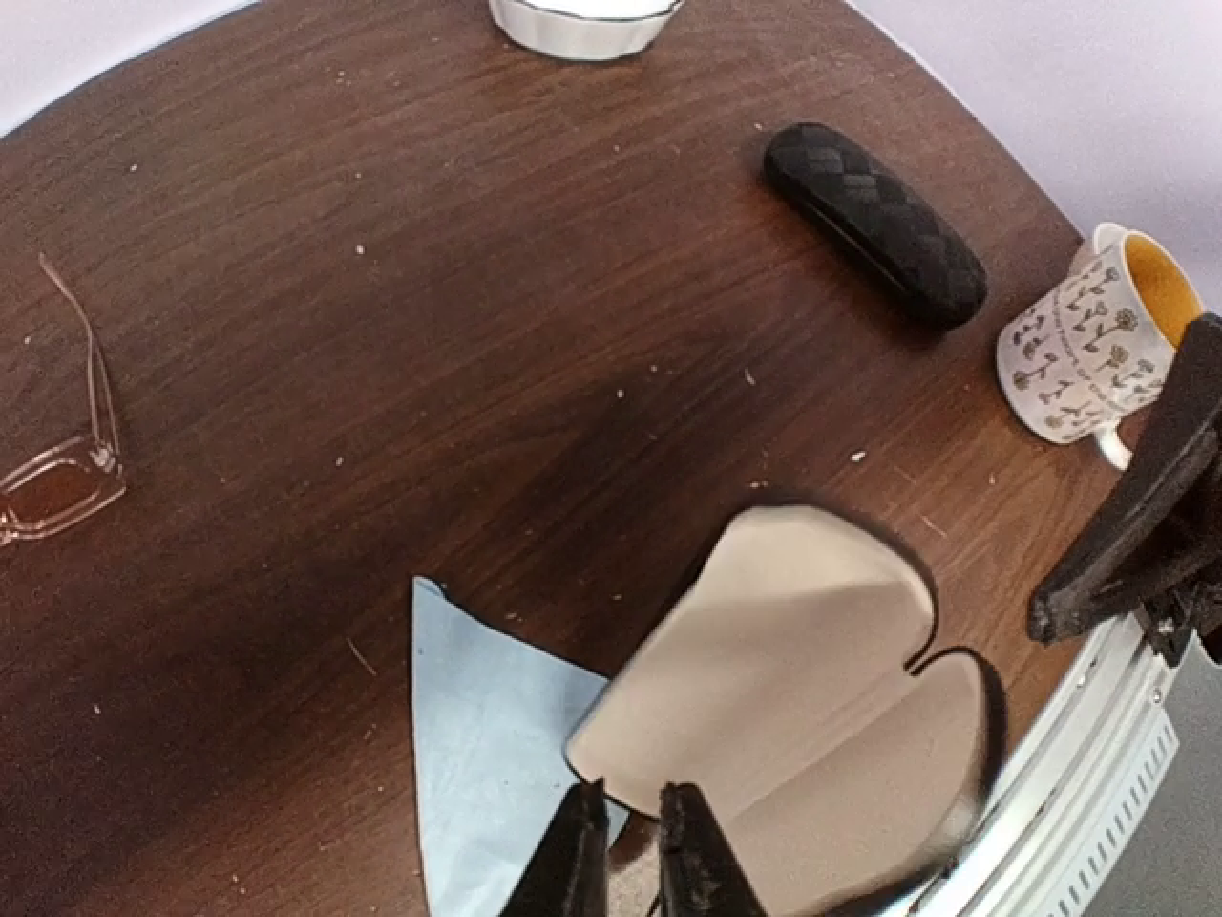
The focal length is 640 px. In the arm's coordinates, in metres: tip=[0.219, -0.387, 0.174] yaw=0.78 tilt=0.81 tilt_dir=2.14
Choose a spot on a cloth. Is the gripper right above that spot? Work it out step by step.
Cloth: pixel (499, 705)
Spot straight below the gripper: (545, 749)
Error right in the image ≈ -0.019 m
Error up in the image ≈ 0.016 m
Image right, in the arm's axes = (cos(yaw), sin(yaw)) = (cos(0.78), sin(0.78)) = (0.711, 0.703)
Image up, in the arm's axes = (-sin(yaw), cos(yaw)) = (-0.703, 0.711)
Move = error right × image right + error up × image up = -0.019 × (0.711, 0.703) + 0.016 × (-0.703, 0.711) = (-0.025, -0.002) m
New position = tip + move = (0.219, -0.387) + (-0.025, -0.002) = (0.194, -0.389) m
Distance to move = √((-0.025)² + (-0.002)²) = 0.025 m
Lined up (within 0.02 m)? 0.025 ≥ 0.02, so no
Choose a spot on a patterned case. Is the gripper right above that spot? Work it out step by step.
Patterned case: pixel (837, 186)
Spot straight below the gripper: (545, 749)
Error right in the image ≈ 0.144 m
Error up in the image ≈ 0.292 m
Image right, in the arm's axes = (cos(yaw), sin(yaw)) = (cos(0.78), sin(0.78)) = (0.711, 0.703)
Image up, in the arm's axes = (-sin(yaw), cos(yaw)) = (-0.703, 0.711)
Move = error right × image right + error up × image up = 0.144 × (0.711, 0.703) + 0.292 × (-0.703, 0.711) = (-0.103, 0.309) m
New position = tip + move = (0.219, -0.387) + (-0.103, 0.309) = (0.116, -0.078) m
Distance to move = √((-0.103)² + 0.309²) = 0.326 m
Lined up (within 0.02 m)? 0.326 ≥ 0.02, so no
